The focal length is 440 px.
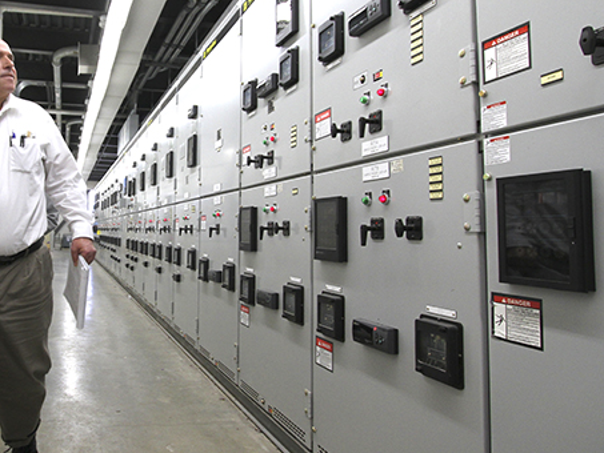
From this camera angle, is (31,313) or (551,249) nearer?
(551,249)

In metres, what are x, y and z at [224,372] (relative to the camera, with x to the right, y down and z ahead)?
(-0.53, 1.00, 3.00)

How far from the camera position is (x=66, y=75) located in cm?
773

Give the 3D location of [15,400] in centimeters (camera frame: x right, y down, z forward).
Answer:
(-109, 66, 160)

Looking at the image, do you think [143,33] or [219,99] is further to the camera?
[143,33]

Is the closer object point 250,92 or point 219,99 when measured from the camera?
point 250,92

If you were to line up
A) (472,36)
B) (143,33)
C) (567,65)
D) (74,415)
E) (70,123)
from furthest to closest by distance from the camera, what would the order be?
(70,123) → (143,33) → (74,415) → (472,36) → (567,65)

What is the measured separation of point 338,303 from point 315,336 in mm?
273

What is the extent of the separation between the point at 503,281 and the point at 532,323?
119mm

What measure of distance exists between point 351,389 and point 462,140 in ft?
3.34

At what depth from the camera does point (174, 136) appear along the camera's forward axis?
4.60 metres

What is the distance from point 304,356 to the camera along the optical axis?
209 cm

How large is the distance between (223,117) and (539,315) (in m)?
2.55

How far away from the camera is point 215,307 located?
128 inches

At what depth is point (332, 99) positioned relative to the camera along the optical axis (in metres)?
1.91

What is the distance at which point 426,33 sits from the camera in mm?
1492

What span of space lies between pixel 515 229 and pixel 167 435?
76.3 inches

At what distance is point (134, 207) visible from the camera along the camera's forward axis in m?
7.00

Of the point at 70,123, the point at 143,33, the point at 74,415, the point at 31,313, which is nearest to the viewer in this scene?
the point at 31,313

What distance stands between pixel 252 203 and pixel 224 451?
1.34 metres

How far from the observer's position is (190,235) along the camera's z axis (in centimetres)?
392

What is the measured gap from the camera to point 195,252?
3.74m

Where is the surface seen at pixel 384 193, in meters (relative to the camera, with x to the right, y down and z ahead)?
(0.29, -0.12, 1.61)
